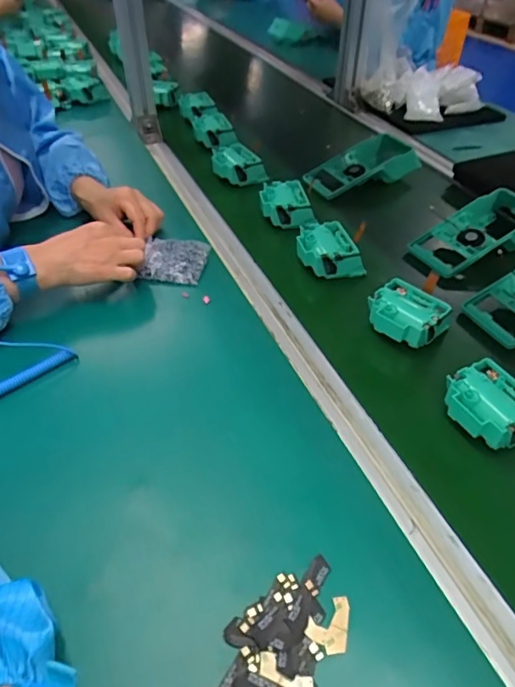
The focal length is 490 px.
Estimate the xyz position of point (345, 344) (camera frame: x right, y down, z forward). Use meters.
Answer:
(0.103, 0.001, 0.579)

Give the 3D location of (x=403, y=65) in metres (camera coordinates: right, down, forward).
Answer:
(0.348, -0.665, 1.179)

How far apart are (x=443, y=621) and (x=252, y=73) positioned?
2353 mm

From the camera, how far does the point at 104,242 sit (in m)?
0.565

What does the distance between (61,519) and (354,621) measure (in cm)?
23.9

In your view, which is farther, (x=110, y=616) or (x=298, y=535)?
(x=298, y=535)

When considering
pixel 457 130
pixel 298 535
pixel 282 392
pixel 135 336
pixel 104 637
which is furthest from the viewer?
pixel 457 130

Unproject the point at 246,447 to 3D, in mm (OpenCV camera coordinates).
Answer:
(-10, 97, 458)

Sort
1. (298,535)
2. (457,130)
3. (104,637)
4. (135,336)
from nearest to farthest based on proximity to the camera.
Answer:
(104,637)
(298,535)
(135,336)
(457,130)

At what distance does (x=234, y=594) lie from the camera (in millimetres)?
350

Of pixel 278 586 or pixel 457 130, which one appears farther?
pixel 457 130

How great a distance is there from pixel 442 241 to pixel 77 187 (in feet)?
1.740

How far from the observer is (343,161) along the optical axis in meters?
0.889

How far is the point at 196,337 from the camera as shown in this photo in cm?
55.6

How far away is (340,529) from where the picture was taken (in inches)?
15.26

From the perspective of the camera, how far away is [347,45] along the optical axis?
1085 mm

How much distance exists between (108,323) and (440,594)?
431 mm

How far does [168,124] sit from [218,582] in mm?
1022

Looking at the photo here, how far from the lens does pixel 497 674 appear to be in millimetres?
321

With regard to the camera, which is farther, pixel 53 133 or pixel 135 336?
pixel 53 133

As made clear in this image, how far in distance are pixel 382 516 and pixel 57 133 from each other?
0.719 metres

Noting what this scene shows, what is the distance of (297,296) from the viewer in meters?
0.661

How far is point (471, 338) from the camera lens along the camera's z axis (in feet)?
1.894
